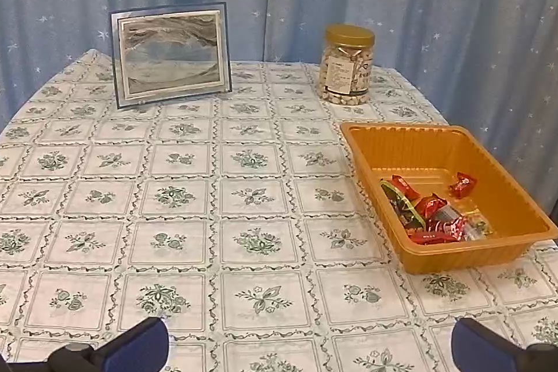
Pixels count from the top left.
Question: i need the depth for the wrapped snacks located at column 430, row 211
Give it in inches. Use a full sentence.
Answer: In this image, the depth of the wrapped snacks located at column 430, row 211 is roughly 20.7 inches.

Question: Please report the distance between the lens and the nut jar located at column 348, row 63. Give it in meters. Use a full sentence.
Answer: The camera sees the nut jar located at column 348, row 63 at a depth of 0.772 meters.

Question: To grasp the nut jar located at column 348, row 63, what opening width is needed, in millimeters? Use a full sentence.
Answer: Measured across, the nut jar located at column 348, row 63 comes to 96 millimeters.

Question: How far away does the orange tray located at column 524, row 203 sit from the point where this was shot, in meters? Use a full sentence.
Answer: The orange tray located at column 524, row 203 has a depth from the camera of 0.511 meters.

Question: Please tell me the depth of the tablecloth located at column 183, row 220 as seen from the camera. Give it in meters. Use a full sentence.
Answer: The z-distance from the camera to the tablecloth located at column 183, row 220 is 0.505 meters.

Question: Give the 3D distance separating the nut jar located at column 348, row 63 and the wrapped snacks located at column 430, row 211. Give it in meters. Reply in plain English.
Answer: Straight-line distance, the nut jar located at column 348, row 63 to the wrapped snacks located at column 430, row 211: 0.380 meters.

